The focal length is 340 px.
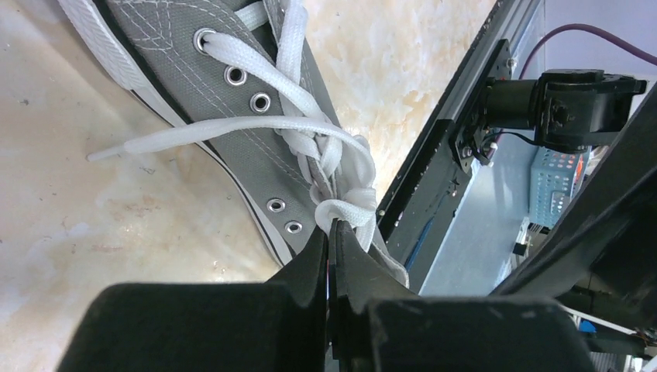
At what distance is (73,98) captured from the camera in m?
0.130

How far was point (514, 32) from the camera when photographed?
1.666ft

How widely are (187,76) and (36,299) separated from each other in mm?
108

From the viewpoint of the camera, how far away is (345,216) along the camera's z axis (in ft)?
0.477

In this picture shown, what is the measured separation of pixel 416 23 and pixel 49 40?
0.895 feet

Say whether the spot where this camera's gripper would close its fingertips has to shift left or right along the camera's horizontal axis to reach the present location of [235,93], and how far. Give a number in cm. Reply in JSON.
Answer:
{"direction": "left", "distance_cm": 4.0}

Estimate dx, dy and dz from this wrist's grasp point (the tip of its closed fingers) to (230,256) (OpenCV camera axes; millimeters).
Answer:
(-62, 23, 50)

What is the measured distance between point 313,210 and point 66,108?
0.367 ft

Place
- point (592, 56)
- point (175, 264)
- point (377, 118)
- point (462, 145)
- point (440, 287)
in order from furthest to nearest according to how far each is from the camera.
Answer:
point (592, 56), point (440, 287), point (462, 145), point (377, 118), point (175, 264)

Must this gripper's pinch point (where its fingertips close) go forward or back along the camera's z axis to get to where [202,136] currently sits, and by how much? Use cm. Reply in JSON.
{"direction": "back", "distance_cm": 2.0}

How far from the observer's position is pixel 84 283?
0.144 metres

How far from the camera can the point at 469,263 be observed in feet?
1.810

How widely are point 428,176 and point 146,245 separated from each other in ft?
0.962

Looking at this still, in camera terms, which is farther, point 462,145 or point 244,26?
point 462,145

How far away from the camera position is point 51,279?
0.444ft

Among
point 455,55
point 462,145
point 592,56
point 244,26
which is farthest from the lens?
point 592,56

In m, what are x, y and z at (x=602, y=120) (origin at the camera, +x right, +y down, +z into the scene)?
(0.273, -0.067, 0.336)

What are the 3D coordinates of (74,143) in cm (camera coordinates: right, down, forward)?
(-10.4, -1.7, 13.3)

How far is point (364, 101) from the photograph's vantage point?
268 mm

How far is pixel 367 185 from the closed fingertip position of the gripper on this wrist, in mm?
26

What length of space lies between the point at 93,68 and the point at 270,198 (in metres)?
0.089

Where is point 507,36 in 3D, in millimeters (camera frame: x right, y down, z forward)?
(253, -219, 485)

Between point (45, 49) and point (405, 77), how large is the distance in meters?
0.258

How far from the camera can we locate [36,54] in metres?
0.119

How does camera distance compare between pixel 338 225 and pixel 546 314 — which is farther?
pixel 338 225

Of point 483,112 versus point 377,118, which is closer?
point 377,118

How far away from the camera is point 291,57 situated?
13.5 cm
